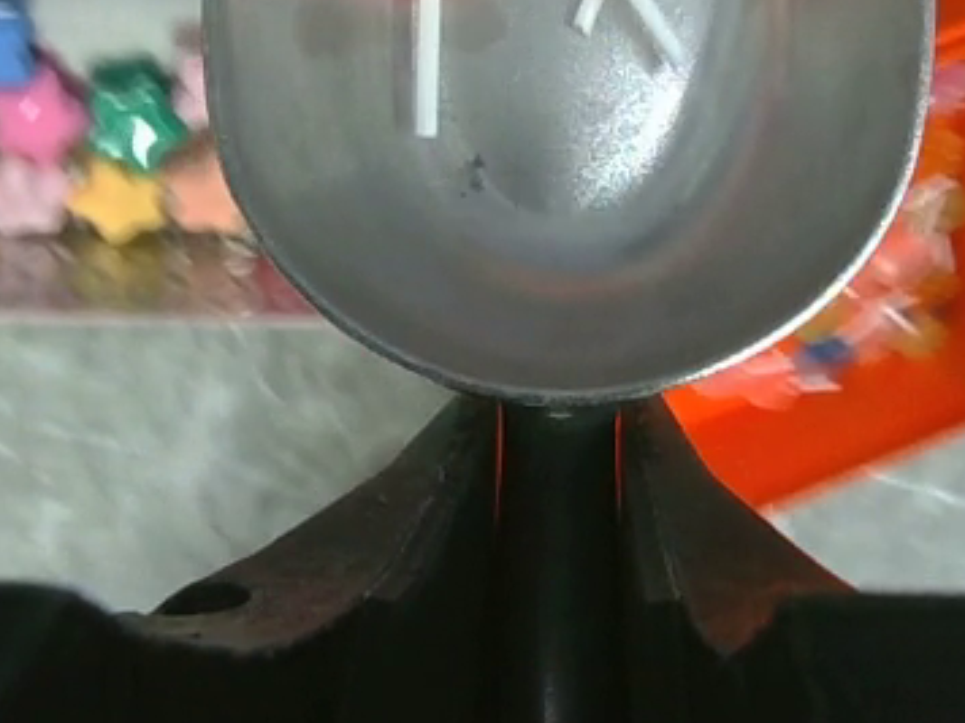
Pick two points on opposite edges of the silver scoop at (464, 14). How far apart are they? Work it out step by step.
Real size ≈ 7.6 cm
Opposite edges: (207, 14), (931, 14)
Size in pixels = 931 - 207 = 724 px
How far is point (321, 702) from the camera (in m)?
0.049
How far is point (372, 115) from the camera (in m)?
0.126
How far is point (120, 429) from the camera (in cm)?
34.1
